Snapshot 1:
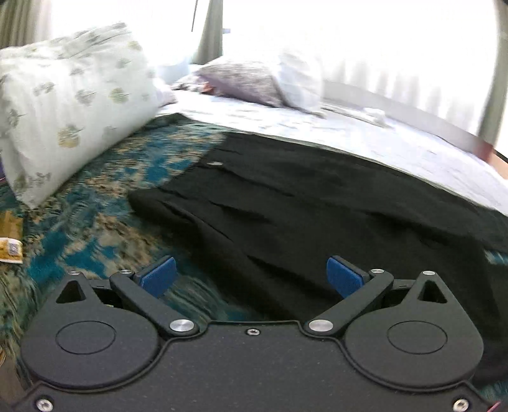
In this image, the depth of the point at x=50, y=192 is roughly 26.0 centimeters.
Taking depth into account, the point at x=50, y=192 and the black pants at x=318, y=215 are 38.9 centimeters apart.
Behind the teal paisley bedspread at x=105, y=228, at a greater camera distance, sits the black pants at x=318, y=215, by 5.8 centimeters.
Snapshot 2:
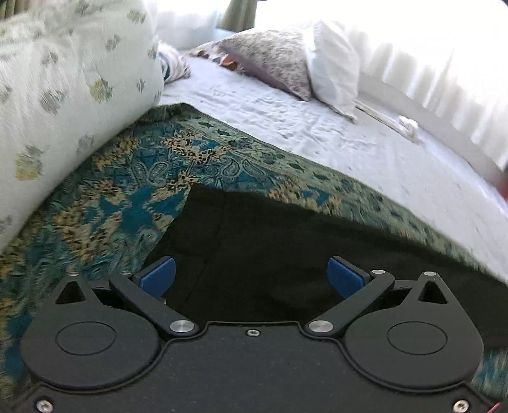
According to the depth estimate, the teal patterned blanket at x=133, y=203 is 28.6 centimeters from the camera.
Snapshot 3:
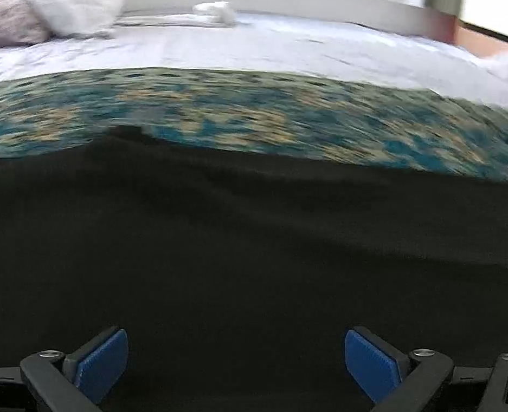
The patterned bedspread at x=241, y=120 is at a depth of 42.1 centimeters.
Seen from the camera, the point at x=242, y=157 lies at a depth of 32.0 centimeters.
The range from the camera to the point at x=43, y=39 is 91.7 centimeters.
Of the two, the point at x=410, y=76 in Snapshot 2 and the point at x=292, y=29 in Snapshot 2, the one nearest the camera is the point at x=292, y=29 in Snapshot 2.
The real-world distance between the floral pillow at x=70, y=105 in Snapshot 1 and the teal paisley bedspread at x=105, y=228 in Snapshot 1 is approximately 24.1 centimeters.
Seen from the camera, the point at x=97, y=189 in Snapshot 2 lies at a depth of 29.0 centimeters.
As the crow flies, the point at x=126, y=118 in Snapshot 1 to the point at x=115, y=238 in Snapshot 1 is 31.5 centimeters.
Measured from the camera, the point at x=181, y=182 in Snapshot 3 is 27.5 centimeters away.
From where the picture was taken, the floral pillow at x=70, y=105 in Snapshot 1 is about 28.9 centimeters away.
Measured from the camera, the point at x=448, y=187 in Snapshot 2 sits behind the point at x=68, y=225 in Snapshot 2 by 40.3 centimeters.
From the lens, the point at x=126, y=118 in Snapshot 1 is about 42.9 centimeters away.
